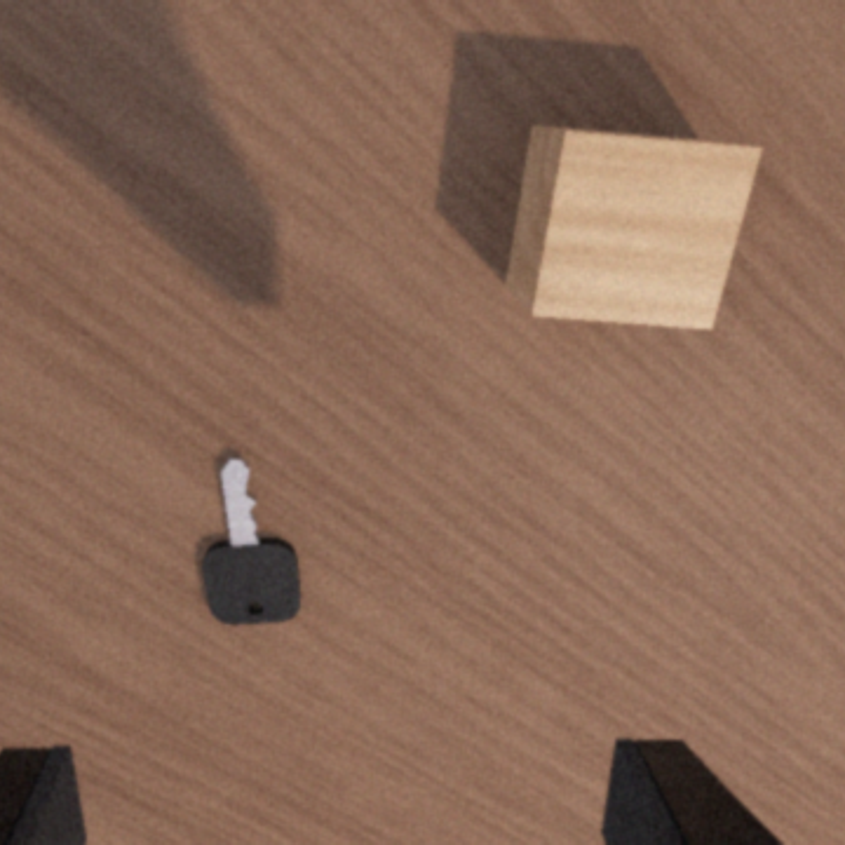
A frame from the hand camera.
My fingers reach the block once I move 5 centimeters right, 7 centimeters up and 6 centimeters forward.
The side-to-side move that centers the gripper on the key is 2 centimeters left.
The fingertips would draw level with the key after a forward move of 8 centimeters.
